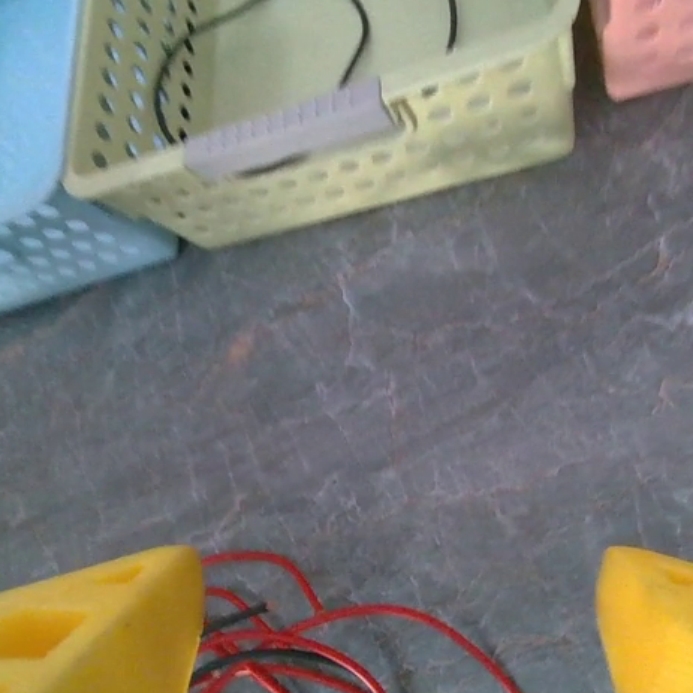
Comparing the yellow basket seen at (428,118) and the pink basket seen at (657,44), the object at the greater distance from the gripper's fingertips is the pink basket.
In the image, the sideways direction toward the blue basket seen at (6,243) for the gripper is left.
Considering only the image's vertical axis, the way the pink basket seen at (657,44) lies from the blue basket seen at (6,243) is up.
